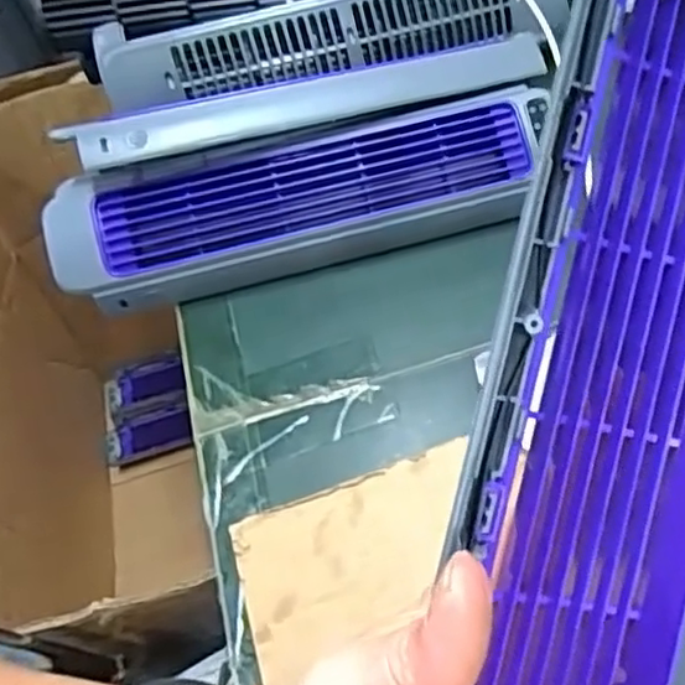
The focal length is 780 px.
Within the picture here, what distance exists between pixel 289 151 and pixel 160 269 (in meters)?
0.097

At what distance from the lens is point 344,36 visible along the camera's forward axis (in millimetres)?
481

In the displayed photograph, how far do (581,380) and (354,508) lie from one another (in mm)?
198

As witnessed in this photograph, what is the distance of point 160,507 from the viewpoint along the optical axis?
1124 mm

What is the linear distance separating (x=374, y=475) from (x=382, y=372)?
0.058m

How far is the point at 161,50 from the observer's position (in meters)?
0.471

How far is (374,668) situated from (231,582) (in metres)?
0.202

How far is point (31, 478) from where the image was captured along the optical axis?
36.95 inches

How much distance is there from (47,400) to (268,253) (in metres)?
0.659

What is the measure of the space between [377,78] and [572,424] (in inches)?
11.77

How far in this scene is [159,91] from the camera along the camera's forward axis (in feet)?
1.594

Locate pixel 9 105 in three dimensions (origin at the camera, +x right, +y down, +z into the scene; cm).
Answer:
(-34.0, -25.1, 85.5)

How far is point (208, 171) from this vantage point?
449 millimetres

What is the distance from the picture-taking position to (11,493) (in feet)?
2.933

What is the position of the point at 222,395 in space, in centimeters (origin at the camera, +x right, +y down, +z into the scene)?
(-6.0, 2.6, 42.9)

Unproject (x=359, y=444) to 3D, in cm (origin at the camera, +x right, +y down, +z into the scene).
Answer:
(1.1, 5.0, 40.2)

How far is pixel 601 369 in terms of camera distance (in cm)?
20.8

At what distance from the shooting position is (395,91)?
0.449 meters
